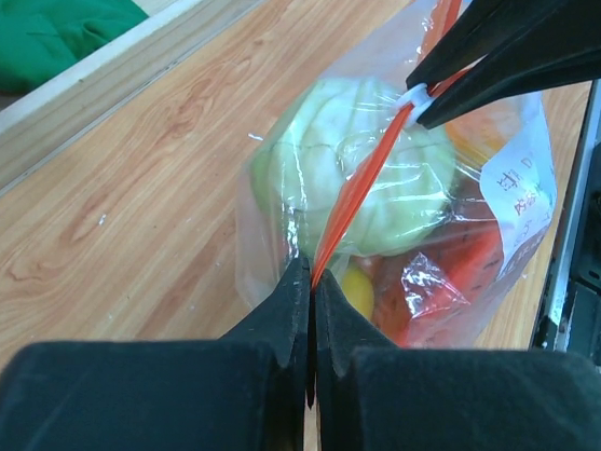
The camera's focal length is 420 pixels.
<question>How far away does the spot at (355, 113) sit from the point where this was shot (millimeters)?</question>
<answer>About 169 mm.</answer>
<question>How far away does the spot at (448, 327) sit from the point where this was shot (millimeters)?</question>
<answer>About 183 mm.</answer>
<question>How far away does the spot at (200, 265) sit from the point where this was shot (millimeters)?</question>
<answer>About 332 mm.</answer>
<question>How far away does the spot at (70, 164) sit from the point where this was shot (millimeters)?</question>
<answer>About 354 mm.</answer>
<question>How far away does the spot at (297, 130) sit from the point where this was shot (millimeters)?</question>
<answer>About 173 mm.</answer>
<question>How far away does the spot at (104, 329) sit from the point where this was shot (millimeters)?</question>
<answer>About 298 mm.</answer>
